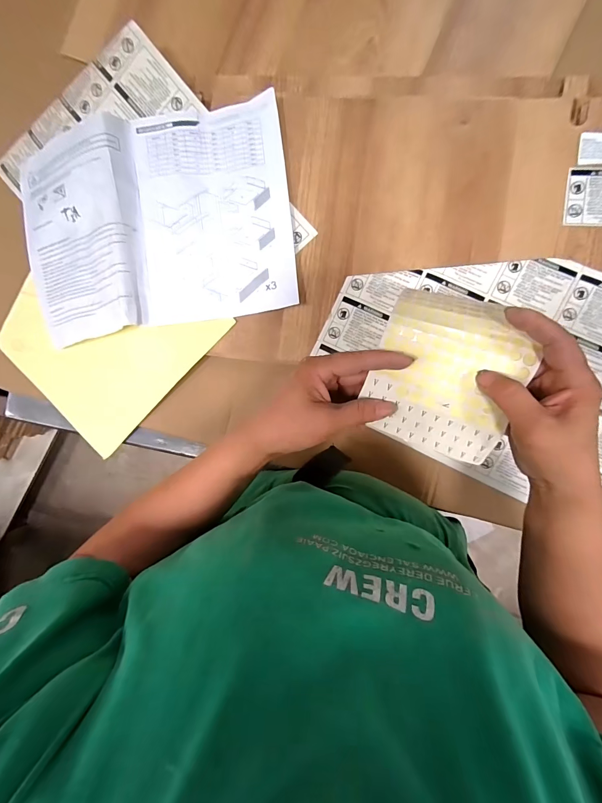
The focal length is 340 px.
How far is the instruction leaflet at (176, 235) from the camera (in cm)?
46.1
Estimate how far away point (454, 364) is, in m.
0.28
